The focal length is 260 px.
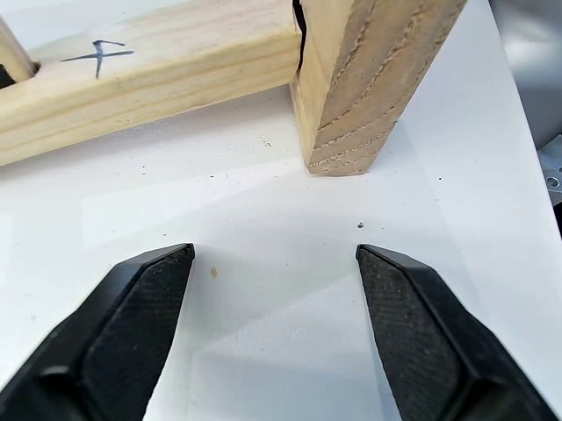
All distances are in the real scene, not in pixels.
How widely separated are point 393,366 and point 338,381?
2.6cm

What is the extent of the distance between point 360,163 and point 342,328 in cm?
6.3

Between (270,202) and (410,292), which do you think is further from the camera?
(270,202)

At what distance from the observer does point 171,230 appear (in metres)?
0.11

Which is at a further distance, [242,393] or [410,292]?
[242,393]

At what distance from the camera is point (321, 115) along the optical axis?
82 mm

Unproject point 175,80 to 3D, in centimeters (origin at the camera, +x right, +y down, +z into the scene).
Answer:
(-3.5, -5.0, 8.9)

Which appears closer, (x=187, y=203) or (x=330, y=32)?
(x=330, y=32)

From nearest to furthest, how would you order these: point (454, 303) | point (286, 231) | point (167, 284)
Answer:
point (454, 303) → point (167, 284) → point (286, 231)

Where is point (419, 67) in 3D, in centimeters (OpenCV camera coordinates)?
(3.6, -4.3, 7.0)

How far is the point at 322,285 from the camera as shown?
100 mm

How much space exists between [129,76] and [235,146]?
0.149 ft

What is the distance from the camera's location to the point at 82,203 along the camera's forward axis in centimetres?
11.4

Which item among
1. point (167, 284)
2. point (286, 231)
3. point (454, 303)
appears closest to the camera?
point (454, 303)

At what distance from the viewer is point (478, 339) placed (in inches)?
2.13

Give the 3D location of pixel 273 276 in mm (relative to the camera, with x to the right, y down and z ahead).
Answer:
(-3, 18, 101)

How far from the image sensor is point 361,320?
9.6 cm

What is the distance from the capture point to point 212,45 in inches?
3.31

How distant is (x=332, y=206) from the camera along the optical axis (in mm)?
110

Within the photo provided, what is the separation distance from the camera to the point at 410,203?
110mm

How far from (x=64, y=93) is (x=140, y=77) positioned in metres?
0.02

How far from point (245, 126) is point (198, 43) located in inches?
1.56

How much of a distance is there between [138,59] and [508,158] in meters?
0.15
